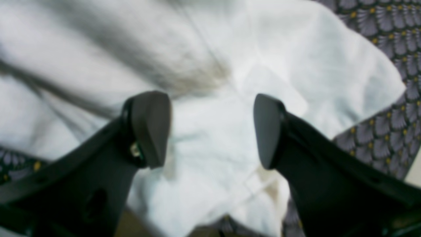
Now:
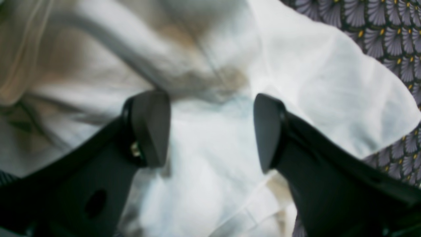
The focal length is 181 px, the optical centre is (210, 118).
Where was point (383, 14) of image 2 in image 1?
out of view
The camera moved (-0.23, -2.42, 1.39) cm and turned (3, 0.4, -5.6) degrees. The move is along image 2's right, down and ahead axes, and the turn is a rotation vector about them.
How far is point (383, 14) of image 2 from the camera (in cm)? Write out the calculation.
Match in image 1: out of view, so can't triangulate
Depth by eye ≈ 13.8 cm
